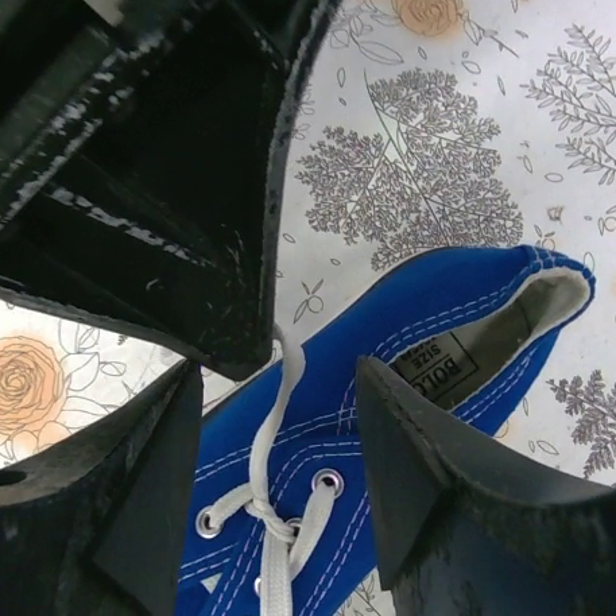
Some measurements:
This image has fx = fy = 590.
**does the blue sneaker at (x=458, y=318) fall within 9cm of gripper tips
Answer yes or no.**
yes

